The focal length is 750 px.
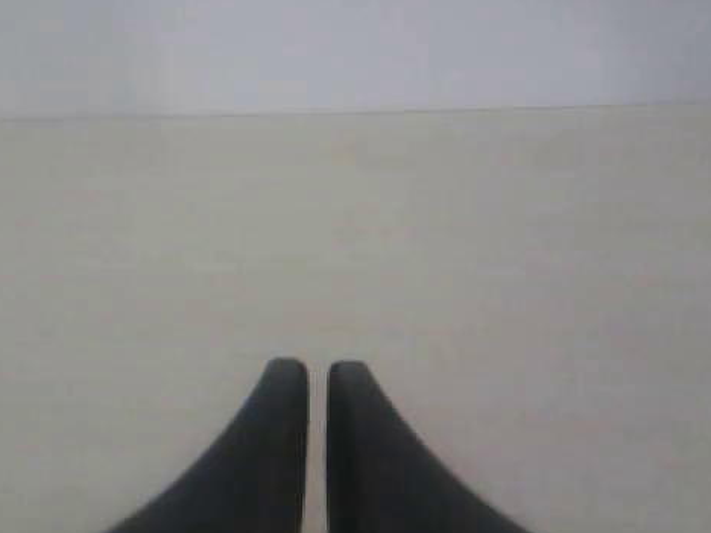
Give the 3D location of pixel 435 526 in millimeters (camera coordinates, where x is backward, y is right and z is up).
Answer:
(-71, 7, -24)

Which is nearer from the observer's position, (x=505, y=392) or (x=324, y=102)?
(x=505, y=392)

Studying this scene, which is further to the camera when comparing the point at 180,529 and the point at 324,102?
the point at 324,102

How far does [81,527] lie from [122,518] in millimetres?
18

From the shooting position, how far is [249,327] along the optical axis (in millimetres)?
426

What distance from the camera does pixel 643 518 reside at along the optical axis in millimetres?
315

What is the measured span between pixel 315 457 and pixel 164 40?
0.563 meters

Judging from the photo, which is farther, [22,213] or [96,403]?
[22,213]

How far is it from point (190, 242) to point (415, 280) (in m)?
0.157

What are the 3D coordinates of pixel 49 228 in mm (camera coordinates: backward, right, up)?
(-525, -217, 27)

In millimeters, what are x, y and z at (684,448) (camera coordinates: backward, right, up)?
(-343, 146, -81)

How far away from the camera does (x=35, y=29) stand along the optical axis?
611mm

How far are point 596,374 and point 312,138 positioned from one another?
327 millimetres

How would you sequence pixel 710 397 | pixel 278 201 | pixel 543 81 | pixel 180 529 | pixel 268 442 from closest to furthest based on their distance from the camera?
pixel 180 529 → pixel 268 442 → pixel 710 397 → pixel 278 201 → pixel 543 81

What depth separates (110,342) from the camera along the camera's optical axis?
421mm

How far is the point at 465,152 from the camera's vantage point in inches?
23.15

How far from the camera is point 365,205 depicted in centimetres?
52.8

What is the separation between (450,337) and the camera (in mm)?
410

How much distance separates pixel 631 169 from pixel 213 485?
53.0cm

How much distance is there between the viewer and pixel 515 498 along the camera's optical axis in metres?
0.324

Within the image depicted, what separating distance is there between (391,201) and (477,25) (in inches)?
6.93

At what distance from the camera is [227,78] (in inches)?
24.80

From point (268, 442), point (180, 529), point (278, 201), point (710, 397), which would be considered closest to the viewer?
point (180, 529)
